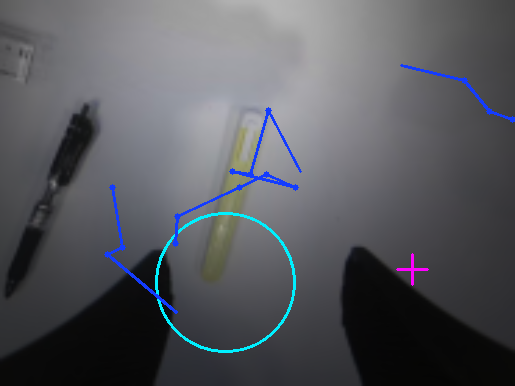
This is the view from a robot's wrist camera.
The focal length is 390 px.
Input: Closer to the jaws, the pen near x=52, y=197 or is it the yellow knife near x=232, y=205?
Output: yellow knife
